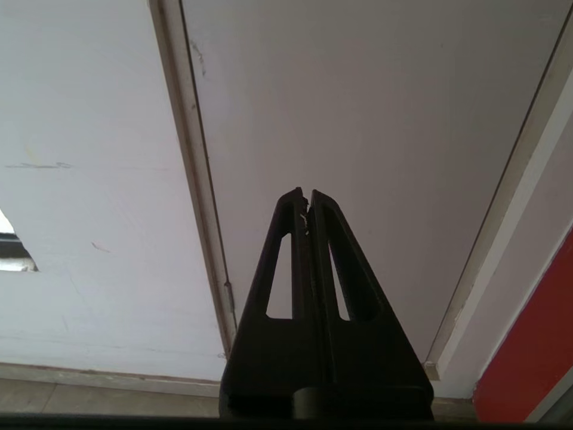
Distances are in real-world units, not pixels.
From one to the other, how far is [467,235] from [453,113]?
25.7cm

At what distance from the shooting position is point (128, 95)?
582 mm

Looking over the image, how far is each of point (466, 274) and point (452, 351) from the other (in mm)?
244

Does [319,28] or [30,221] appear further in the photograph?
[30,221]

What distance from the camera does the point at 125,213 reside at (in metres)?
0.735

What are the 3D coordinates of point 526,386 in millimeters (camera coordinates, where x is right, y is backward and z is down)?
(476, -784, 341)

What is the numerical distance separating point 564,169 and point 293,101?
422 mm

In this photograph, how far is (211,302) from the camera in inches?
35.08

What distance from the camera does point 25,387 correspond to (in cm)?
121.2

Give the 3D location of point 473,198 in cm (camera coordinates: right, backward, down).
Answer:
(32.5, -68.9, -2.8)

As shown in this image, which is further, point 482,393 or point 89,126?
point 482,393

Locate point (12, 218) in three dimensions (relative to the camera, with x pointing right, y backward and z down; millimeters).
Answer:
(-554, -767, 7)

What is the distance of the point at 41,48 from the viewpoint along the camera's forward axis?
545 millimetres

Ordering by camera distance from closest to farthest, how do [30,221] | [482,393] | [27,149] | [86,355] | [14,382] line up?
[27,149], [30,221], [482,393], [86,355], [14,382]

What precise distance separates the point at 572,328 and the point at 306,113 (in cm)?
55.8

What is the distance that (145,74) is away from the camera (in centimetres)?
56.0

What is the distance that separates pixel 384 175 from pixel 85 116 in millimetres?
497

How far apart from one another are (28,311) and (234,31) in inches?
35.60

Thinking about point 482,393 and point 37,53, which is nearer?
point 37,53

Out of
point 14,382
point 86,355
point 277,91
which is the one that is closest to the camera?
point 277,91

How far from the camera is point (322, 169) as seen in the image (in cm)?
67.3

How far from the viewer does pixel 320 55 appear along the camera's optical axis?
553 mm

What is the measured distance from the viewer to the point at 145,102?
1.923ft
